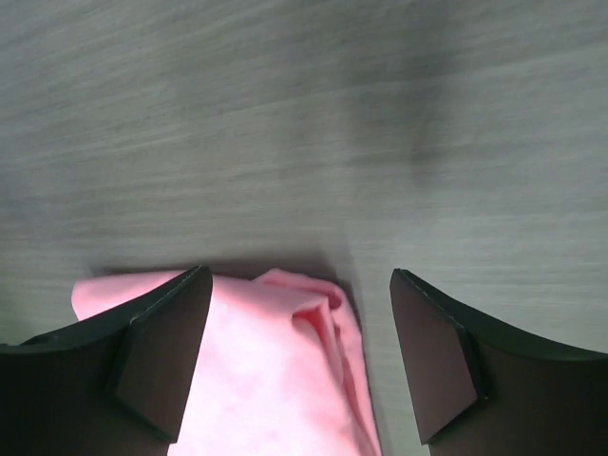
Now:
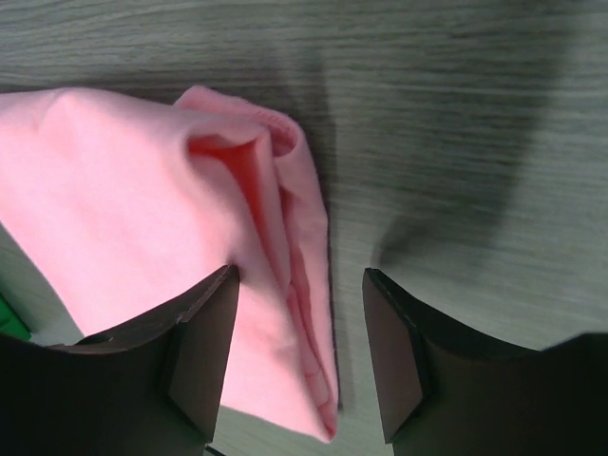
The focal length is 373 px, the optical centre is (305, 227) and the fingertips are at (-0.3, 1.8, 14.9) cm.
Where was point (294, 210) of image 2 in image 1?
[341, 335]
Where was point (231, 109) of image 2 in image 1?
[299, 283]
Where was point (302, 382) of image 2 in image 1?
[357, 449]
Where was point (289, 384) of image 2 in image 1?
[348, 453]
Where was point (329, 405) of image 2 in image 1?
out of view
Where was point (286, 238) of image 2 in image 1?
[339, 353]
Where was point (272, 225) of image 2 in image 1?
[330, 346]
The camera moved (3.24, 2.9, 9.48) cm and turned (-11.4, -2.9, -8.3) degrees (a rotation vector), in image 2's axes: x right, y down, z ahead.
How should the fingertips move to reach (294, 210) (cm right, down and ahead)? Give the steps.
Match in image 1: (341, 335)
Lens distortion: small
With the camera's turn undone = (341, 335) rotated by (11.4, 2.9, 8.3) degrees = (348, 264)
Disparity in x = 348 - 294 = 54 px
Pixels from centre = 348 - 305 = 43 px
Depth = (focal length × move right - pixels from centre × move ahead) / disparity = (373 × 3.24 - 43 × 9.48) / 54 = (1208.52 - 407.64) / 54 = 800.88 / 54 = 14.8 cm
Right of the camera = (x - centre x) × depth / focal length = (294 - 305) × 14.8 / 373 = -0.4 cm
Down from the camera = (y - centre y) × depth / focal length = (210 - 227) × 14.8 / 373 = -0.7 cm
From the fingertips = (right, down, depth) - fingertips = (-0.4, -0.7, 14.8) - (-0.3, 1.8, 14.9) = (-0.1, -2.5, -0.1) cm
Would closing now pinch that exact spot? no
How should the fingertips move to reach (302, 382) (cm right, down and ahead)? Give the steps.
Match in image 1: (357, 449)
Lens distortion: small
With the camera's turn undone = (357, 449) rotated by (11.4, 2.9, 8.3) degrees = (346, 365)
Disparity in x = 346 - 302 = 44 px
Pixels from centre = 346 - 305 = 41 px
Depth = (focal length × move right - pixels from centre × move ahead) / disparity = (373 × 3.24 - 41 × 9.48) / 44 = (1208.52 - 388.68) / 44 = 819.84 / 44 = 18.6 cm
Right of the camera = (x - centre x) × depth / focal length = (302 - 305) × 18.6 / 373 = -0.1 cm
Down from the camera = (y - centre y) × depth / focal length = (382 - 227) × 18.6 / 373 = 7.7 cm
From the fingertips = (right, down, depth) - fingertips = (-0.1, 7.7, 18.6) - (-0.3, 1.8, 14.9) = (0.2, 5.9, 3.7) cm
Would closing now pinch that exact spot? no
